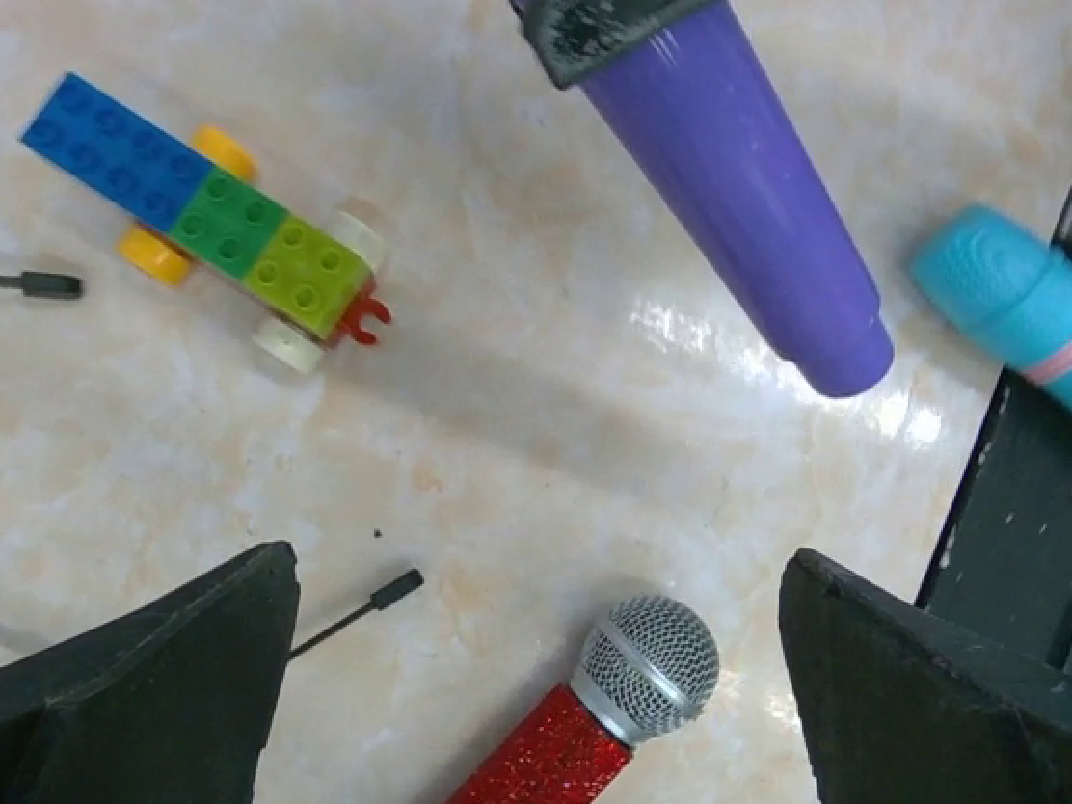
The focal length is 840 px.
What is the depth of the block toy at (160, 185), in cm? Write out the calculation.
Real span ~ 13.8 cm
Edges: (41, 109), (369, 319)
Span in pixels = sqrt((369 - 41)**2 + (319 - 109)**2) = 389 px
Distance = focal length * real span / span in pixels = 840 * 13.8 / 389 = 29.8 cm
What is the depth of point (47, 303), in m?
0.341
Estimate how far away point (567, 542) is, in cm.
34.4
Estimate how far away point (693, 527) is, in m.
0.346
